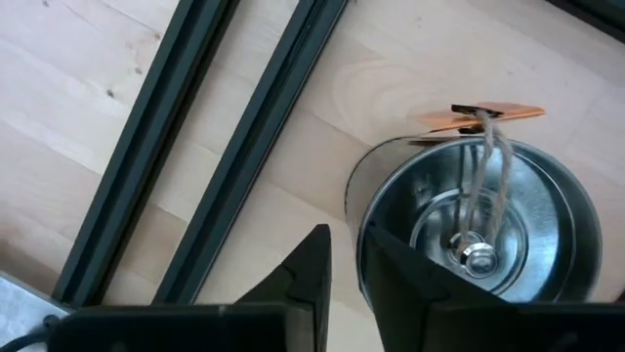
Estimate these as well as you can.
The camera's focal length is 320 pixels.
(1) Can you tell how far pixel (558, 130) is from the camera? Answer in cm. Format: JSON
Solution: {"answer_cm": 17.2}
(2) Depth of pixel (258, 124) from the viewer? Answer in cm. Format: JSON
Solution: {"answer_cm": 16.9}
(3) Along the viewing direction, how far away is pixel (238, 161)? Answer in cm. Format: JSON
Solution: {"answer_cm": 17.2}
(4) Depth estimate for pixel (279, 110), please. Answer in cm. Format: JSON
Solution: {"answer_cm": 16.5}
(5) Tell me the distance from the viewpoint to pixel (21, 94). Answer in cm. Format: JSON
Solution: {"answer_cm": 18.1}
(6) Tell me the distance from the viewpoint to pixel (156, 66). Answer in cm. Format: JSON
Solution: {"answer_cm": 16.7}
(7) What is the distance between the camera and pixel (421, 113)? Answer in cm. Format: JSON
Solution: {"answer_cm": 17.6}
